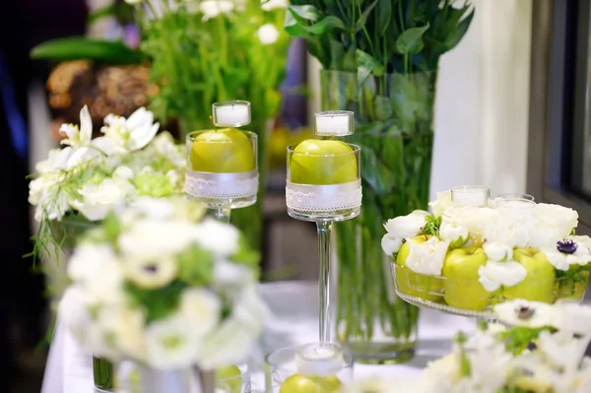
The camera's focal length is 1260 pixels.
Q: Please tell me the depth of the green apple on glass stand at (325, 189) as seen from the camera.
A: 1.56 m
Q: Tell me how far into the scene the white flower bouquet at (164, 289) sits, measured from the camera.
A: 1.20 m
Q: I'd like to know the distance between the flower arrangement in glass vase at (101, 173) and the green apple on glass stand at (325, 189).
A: 0.32 m
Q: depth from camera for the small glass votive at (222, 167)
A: 1.63 m
